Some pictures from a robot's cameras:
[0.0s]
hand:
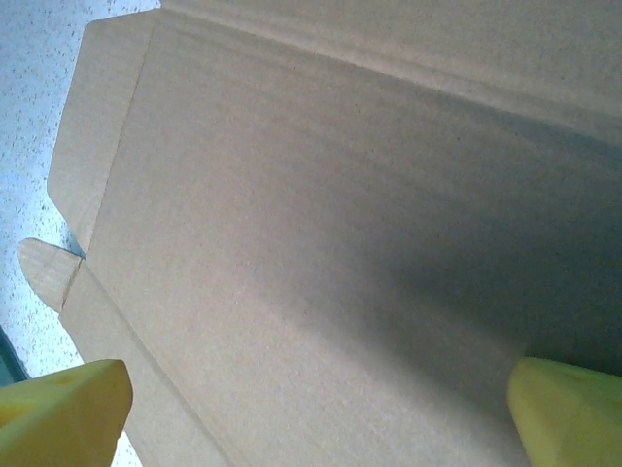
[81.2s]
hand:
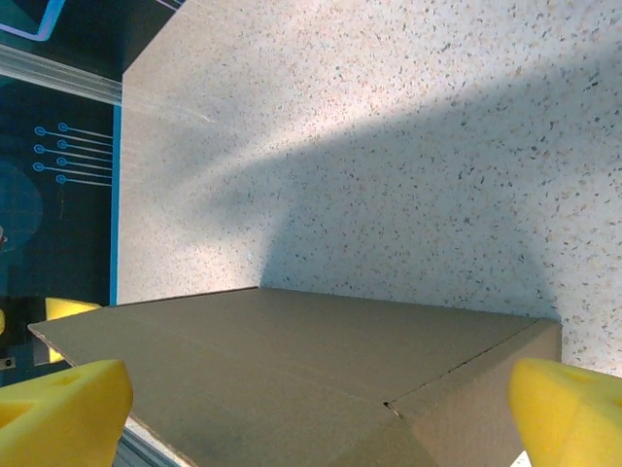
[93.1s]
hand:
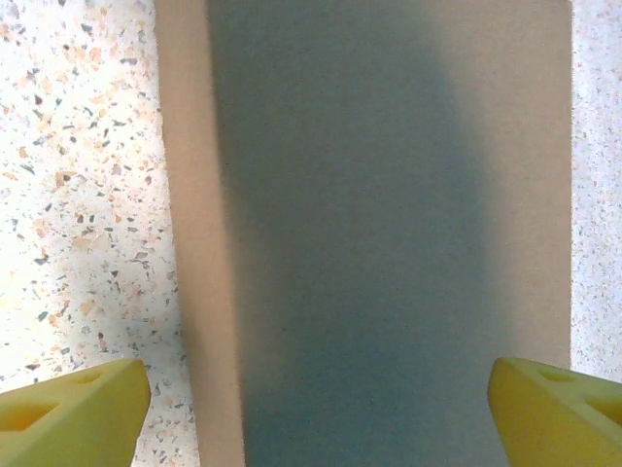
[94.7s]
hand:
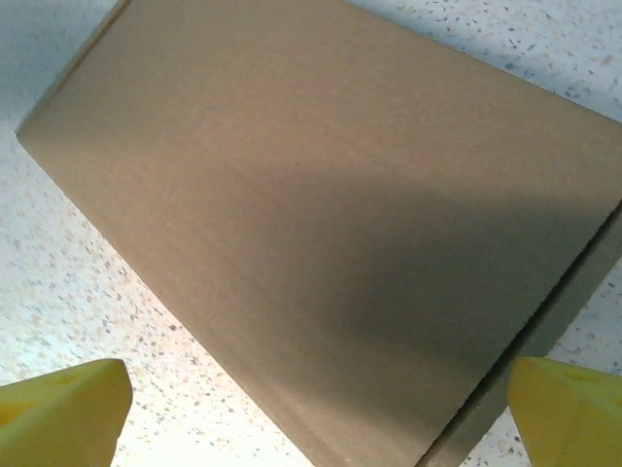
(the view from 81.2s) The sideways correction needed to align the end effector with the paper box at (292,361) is 1 cm left.
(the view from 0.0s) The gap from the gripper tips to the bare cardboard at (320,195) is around 7 cm.
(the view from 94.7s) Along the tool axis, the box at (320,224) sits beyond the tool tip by 7 cm.
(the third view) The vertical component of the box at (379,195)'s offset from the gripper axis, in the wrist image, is 3 cm up.
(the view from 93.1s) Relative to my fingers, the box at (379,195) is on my right.
